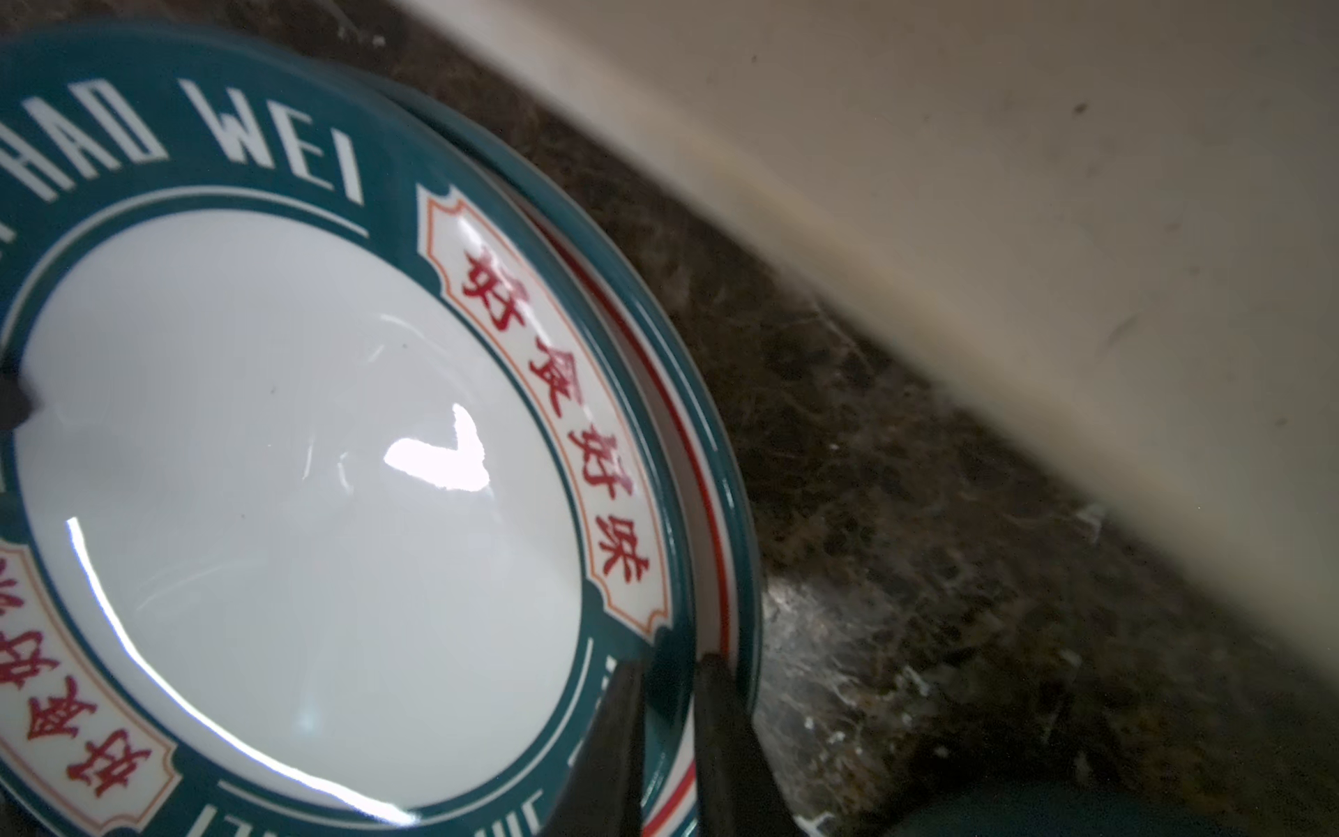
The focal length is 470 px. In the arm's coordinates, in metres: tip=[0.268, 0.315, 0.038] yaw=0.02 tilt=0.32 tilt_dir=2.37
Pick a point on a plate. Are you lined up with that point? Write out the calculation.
Plate: at (346, 530)
Spot straight below the gripper: (664, 682)
Offset right in the image: about -0.082 m
Offset up in the image: about 0.018 m
Image right, in the arm's axes = (cos(yaw), sin(yaw)) = (cos(0.02), sin(0.02)) = (1.000, 0.020)
Image up, in the arm's axes = (-sin(yaw), cos(yaw)) = (-0.020, 1.000)
Move = offset right * image right + offset up * image up = -0.082 * (1.000, 0.020) + 0.018 * (-0.020, 1.000) = (-0.082, 0.016) m
Goal = tip + move = (0.268, 0.315) + (-0.082, 0.016) = (0.186, 0.331) m
Distance to move = sqrt((-0.082)^2 + 0.016^2) = 0.084 m
Lined up (within 0.02 m)? 0.084 >= 0.02, so no
